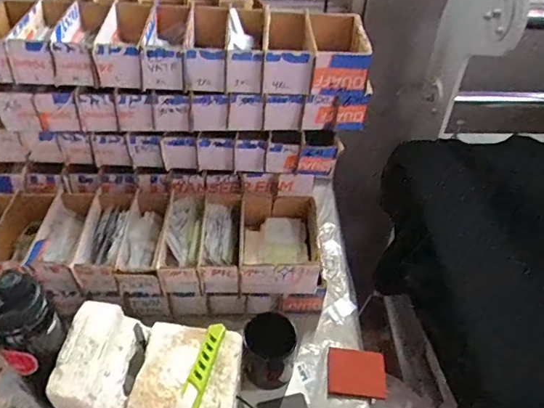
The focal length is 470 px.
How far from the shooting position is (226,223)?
2.613 ft

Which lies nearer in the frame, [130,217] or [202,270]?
[202,270]

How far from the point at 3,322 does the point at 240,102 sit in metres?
0.467

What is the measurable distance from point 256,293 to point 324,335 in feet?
0.461

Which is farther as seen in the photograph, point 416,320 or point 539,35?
point 416,320

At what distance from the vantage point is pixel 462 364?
1.234 m

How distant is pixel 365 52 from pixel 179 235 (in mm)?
421

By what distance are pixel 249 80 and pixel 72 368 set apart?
1.578 ft

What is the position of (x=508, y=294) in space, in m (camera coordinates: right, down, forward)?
(0.554, 0.212, 1.112)

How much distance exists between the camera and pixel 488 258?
1.106 m

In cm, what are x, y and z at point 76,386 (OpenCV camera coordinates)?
(-24.8, 23.1, 59.2)

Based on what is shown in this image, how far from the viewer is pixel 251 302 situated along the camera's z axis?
819 mm

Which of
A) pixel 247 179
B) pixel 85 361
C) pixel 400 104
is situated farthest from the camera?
pixel 400 104

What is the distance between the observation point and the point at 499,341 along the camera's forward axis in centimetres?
114.1

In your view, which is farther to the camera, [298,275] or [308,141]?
[308,141]

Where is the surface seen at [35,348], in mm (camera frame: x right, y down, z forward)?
(-298, 182, 589)

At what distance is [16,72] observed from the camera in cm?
72.3

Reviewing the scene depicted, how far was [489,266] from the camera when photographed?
1.109 metres

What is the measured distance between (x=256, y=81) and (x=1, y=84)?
1.326ft

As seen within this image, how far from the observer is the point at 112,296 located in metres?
0.775

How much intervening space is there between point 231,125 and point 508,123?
0.738m

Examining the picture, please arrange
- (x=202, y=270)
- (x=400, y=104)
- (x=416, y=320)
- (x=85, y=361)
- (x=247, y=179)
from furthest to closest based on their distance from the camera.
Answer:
(x=416, y=320) → (x=400, y=104) → (x=247, y=179) → (x=202, y=270) → (x=85, y=361)

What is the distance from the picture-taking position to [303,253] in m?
0.776
